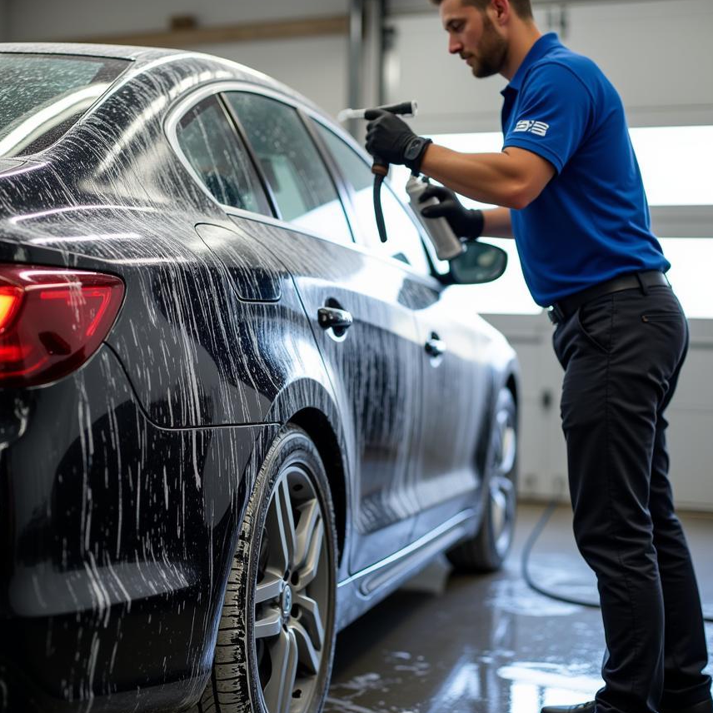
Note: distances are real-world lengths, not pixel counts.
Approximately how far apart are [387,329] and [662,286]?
0.75m

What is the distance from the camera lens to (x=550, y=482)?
7982 mm

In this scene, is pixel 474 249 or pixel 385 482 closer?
pixel 385 482

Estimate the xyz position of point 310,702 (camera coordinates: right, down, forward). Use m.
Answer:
(-0.10, 0.77, 2.51)

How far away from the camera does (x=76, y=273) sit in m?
1.67

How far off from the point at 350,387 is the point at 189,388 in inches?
33.4

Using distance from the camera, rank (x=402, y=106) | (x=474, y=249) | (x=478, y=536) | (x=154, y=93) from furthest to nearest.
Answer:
(x=478, y=536) → (x=474, y=249) → (x=402, y=106) → (x=154, y=93)

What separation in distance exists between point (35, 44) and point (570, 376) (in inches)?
59.4

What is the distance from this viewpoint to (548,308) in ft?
9.17

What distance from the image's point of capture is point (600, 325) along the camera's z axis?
259 centimetres

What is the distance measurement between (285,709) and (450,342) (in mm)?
1651

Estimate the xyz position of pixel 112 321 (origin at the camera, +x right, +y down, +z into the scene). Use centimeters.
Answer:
(-37, -5, 171)

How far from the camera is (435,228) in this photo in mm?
3260

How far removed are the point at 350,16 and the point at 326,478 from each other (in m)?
6.76

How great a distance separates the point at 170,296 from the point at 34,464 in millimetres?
417

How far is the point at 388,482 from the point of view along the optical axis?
3082 millimetres

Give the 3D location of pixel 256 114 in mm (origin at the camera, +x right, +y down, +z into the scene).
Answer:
(-257, -619, 2854)

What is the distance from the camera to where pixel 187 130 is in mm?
2359

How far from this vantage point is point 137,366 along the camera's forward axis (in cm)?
174

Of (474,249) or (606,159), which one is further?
(474,249)

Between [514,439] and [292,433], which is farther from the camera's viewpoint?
[514,439]

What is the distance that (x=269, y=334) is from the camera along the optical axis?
221cm

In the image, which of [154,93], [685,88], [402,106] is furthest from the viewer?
[685,88]
